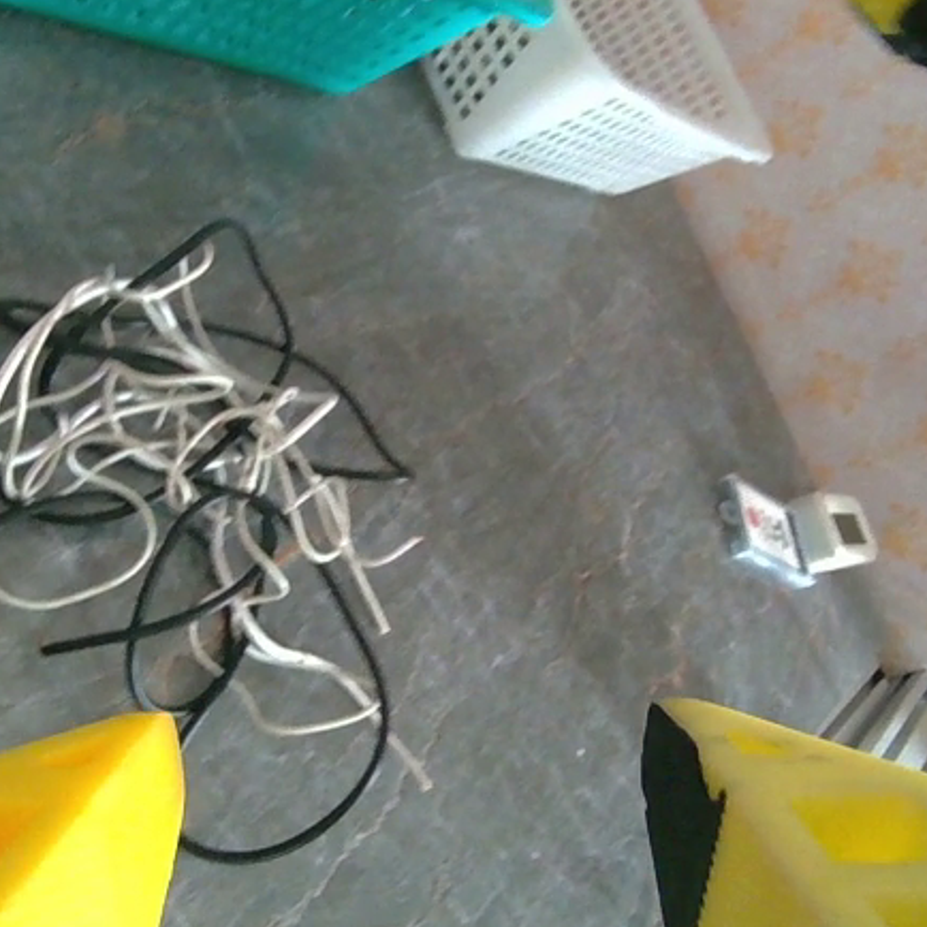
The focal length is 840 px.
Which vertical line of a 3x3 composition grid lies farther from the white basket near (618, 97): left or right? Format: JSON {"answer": "left"}
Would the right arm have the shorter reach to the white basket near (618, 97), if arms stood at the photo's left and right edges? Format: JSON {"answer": "yes"}
